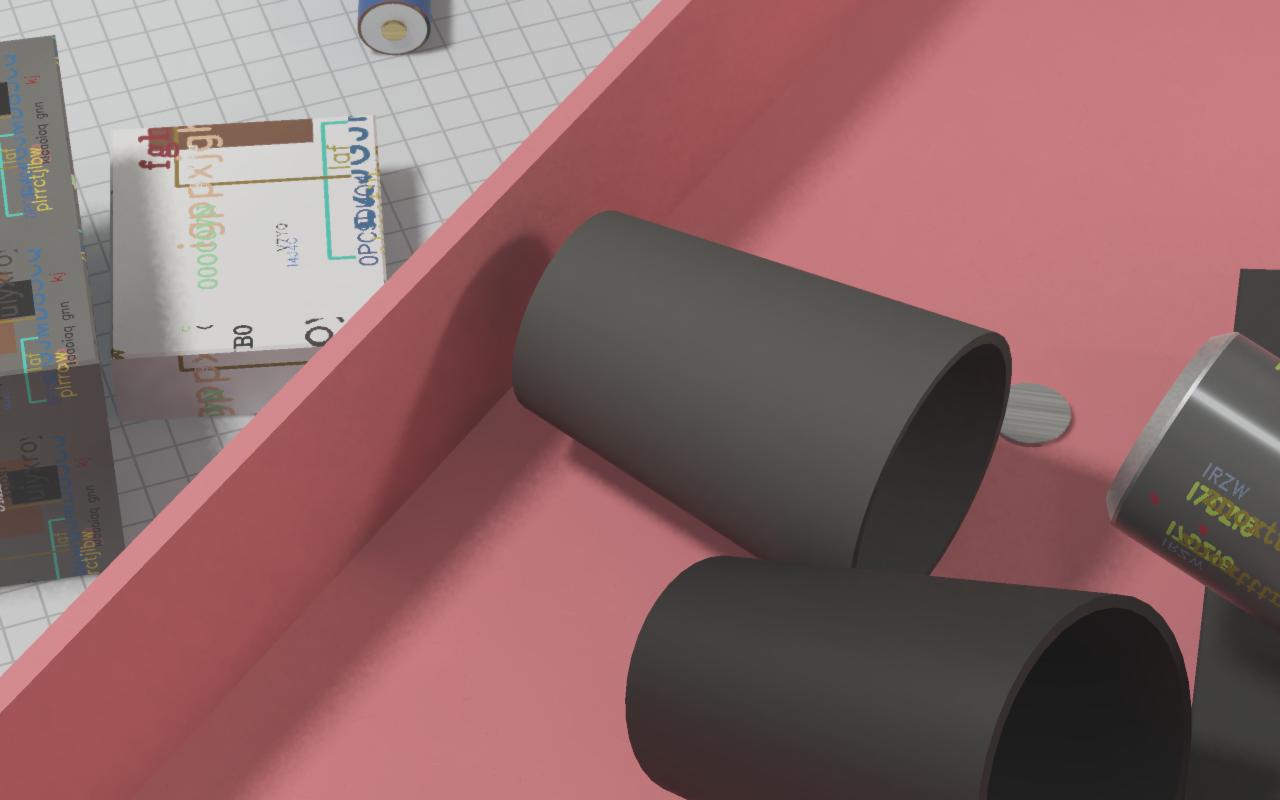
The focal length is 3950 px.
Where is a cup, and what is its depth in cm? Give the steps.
Position in the image: (765, 394)
Edge pixels: (519, 331), (982, 479)
Apparent size = sqrt((982 - 519)**2 + (479 - 331)**2) = 486 px
True size ~ 12.5 cm
Depth = focal length * true size / apparent size = 3950 * 12.5 / 486 = 101.6 cm
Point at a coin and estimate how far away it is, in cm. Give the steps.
Position in the image: (1035, 415)
Edge pixels: (1006, 409), (1069, 424)
Apparent size = sqrt((1069 - 1006)**2 + (424 - 409)**2) = 65 px
True size ~ 1.7 cm
Depth = focal length * true size / apparent size = 3950 * 1.7 / 65 = 103.3 cm
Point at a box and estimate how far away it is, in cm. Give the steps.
Position in the image: (236, 257)
Edge pixels: (110, 276), (384, 260)
Apparent size = sqrt((384 - 110)**2 + (276 - 260)**2) = 274 px
True size ~ 7.2 cm
Depth = focal length * true size / apparent size = 3950 * 7.2 / 274 = 103.8 cm
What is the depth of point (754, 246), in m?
1.082
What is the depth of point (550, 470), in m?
1.026
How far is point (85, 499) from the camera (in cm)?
98.3
